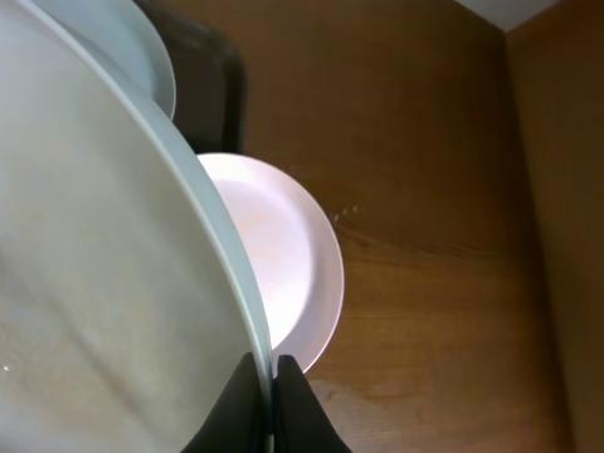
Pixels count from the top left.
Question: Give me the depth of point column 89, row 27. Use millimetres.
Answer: 318 millimetres

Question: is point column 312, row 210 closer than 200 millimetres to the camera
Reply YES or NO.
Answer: NO

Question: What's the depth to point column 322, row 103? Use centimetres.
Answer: 45.8 centimetres

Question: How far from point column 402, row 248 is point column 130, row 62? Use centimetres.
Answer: 33.8 centimetres

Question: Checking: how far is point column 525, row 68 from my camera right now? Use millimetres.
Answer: 721 millimetres

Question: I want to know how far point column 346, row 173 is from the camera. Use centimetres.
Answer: 45.4 centimetres

